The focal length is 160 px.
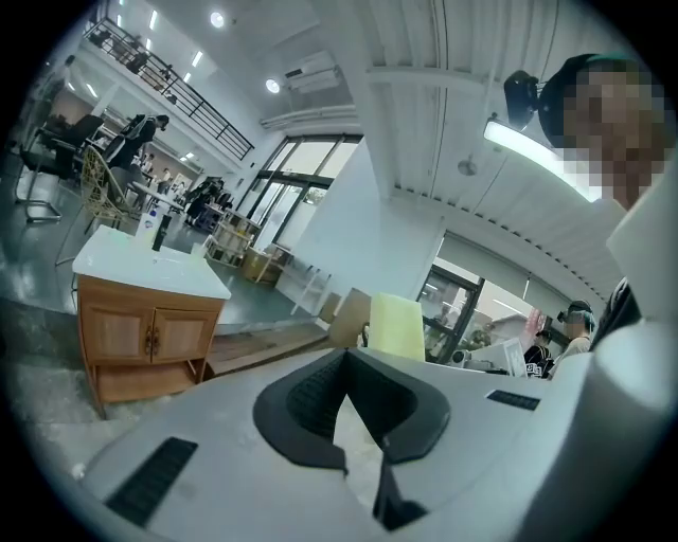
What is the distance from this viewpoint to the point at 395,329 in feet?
0.486

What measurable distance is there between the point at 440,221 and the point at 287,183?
3.922m

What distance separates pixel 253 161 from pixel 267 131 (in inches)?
58.62

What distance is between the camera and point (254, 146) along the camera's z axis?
4.536 meters

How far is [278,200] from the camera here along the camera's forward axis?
156.99 inches

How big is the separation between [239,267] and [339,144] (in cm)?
407.7

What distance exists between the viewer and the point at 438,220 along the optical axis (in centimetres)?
238.6

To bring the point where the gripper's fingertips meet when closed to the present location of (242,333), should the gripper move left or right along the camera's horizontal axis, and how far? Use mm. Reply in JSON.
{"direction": "left", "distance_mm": 898}

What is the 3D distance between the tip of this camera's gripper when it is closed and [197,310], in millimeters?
732

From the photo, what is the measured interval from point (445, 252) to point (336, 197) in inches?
89.34

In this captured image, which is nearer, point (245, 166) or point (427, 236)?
point (427, 236)

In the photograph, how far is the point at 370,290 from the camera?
98.24 inches

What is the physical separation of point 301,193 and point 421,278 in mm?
3384

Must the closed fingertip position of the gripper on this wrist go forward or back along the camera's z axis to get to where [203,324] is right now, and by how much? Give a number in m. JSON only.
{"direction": "forward", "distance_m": 0.449}

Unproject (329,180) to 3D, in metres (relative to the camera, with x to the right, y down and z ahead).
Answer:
(-0.295, -2.161, 3.560)

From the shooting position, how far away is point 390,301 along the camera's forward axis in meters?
0.157

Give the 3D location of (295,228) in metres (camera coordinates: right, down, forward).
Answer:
(-1.095, -0.974, 3.572)

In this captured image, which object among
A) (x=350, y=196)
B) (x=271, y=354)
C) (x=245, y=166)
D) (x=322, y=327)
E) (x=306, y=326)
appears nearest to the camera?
(x=271, y=354)

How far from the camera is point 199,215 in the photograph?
3.311 m

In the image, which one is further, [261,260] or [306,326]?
[261,260]

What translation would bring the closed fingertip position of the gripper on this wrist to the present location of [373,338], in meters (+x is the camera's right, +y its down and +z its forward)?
(0.022, 0.012, 0.034)

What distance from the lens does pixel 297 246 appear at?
10.055 ft

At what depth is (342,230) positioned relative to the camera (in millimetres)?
2841

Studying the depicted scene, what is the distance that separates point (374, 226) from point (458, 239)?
4.861 feet

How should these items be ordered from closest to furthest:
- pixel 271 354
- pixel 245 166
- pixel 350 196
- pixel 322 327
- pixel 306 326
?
pixel 271 354 → pixel 306 326 → pixel 322 327 → pixel 350 196 → pixel 245 166

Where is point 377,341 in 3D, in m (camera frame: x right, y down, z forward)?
(0.033, 0.066, 0.139)

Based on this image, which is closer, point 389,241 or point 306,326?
point 306,326
